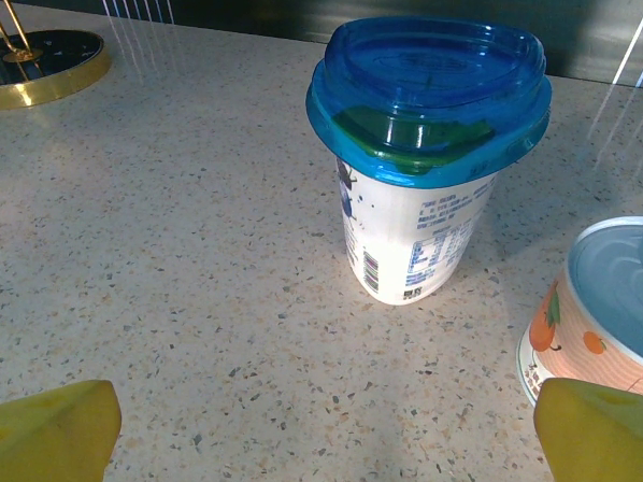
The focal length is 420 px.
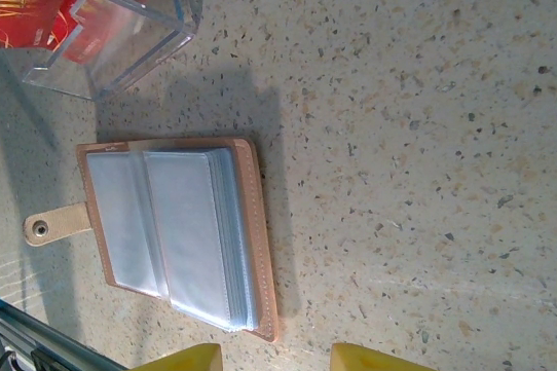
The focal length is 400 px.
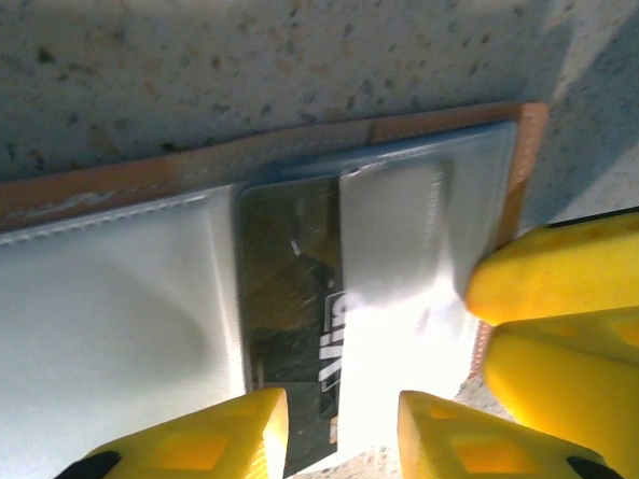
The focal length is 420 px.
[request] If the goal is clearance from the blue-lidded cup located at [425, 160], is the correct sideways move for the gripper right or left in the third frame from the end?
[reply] left
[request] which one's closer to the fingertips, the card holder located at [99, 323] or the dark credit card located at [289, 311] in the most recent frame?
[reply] dark credit card
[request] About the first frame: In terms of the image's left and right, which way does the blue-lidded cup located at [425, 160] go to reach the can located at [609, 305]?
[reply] right
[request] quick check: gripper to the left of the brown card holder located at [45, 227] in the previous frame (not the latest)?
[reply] no
